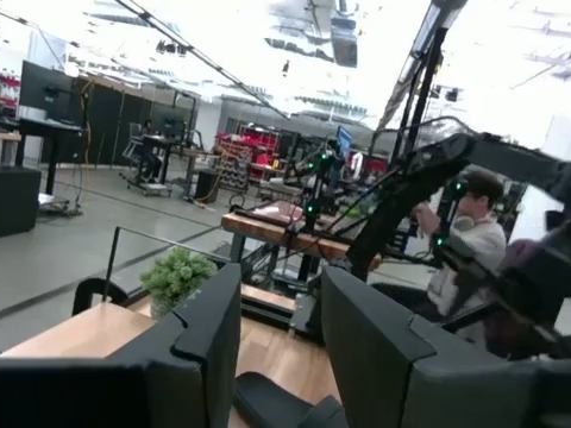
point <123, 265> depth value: 309cm.
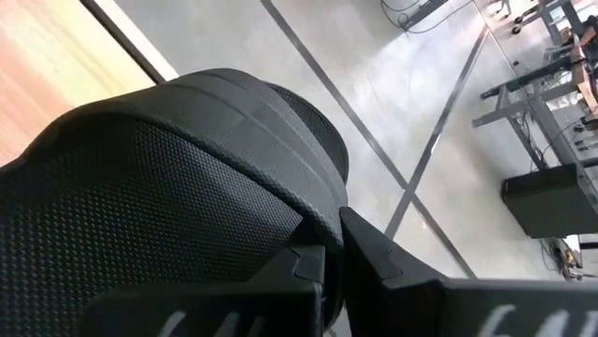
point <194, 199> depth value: 12cm.
